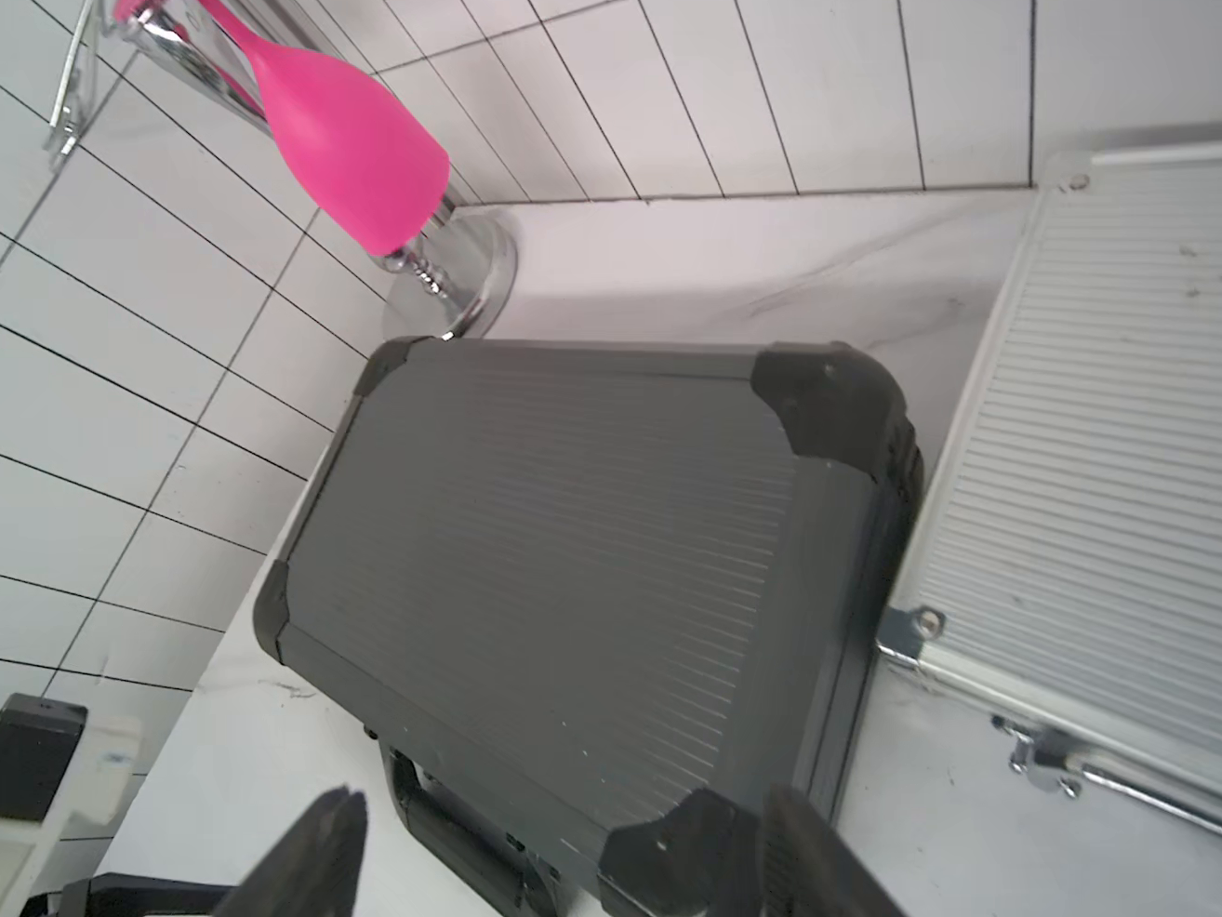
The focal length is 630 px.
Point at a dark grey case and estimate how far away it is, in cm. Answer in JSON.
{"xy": [580, 576], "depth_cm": 27.2}
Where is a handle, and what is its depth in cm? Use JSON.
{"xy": [519, 890], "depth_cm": 30.1}
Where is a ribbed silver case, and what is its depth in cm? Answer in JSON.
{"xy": [1194, 549], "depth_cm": 18.7}
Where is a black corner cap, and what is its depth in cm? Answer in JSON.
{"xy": [680, 885], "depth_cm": 20.5}
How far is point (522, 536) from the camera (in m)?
0.302
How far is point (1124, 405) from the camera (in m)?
0.212
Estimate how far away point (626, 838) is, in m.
0.220
